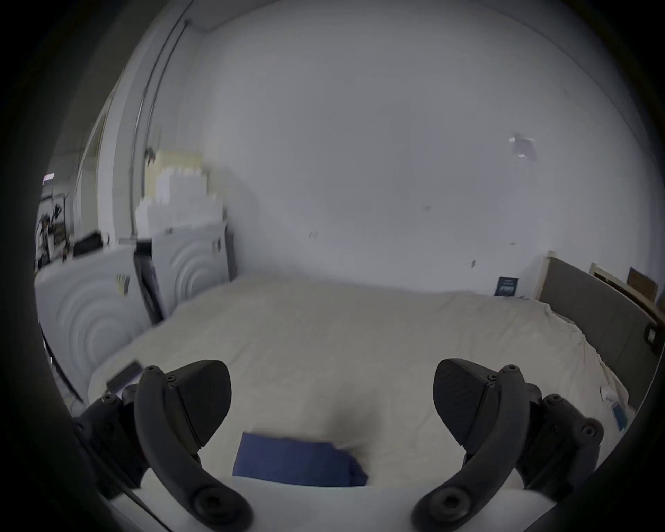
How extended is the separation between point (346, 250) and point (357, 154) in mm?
563

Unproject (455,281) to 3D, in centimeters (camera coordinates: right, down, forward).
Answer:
(74.2, 9.2, 104.4)

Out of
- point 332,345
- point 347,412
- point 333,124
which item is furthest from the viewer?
point 333,124

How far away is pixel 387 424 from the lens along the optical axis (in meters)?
0.342

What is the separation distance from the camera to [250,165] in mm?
1142

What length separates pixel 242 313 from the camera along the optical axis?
759 millimetres

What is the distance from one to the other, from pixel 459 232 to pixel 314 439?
1.149 meters

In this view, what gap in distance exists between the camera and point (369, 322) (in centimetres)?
75.2

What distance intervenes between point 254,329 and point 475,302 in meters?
1.094

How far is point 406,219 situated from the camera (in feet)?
3.353

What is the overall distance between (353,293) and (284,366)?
1.864 feet

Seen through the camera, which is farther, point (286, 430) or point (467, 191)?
point (467, 191)

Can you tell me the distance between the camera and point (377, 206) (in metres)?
1.042

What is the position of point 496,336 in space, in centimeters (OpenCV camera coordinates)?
(67.4, 28.8, 59.1)

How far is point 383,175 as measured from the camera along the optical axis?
3.216 ft

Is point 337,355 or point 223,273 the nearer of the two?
point 337,355

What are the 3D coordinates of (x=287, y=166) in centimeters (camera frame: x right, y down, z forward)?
(-27.8, -62.1, 108.9)

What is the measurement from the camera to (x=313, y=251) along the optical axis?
3.974ft

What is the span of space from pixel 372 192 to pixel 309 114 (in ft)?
2.079

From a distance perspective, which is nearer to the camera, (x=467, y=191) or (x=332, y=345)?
(x=332, y=345)

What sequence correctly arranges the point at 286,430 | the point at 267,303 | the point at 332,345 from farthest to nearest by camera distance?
the point at 267,303
the point at 332,345
the point at 286,430

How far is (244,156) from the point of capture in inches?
44.55

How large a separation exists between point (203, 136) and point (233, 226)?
858 mm
